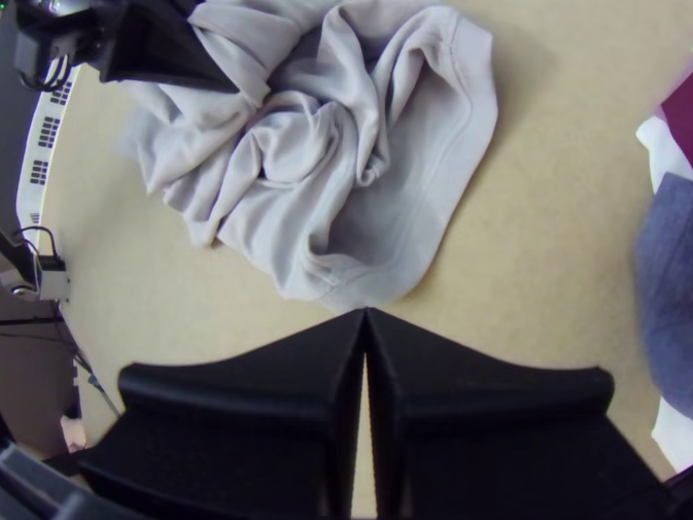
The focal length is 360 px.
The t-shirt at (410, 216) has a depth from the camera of 20 cm.
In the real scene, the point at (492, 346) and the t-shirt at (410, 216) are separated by 9 cm, point to point.
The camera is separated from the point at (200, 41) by 15 cm.
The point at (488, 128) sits 17 cm from the camera.
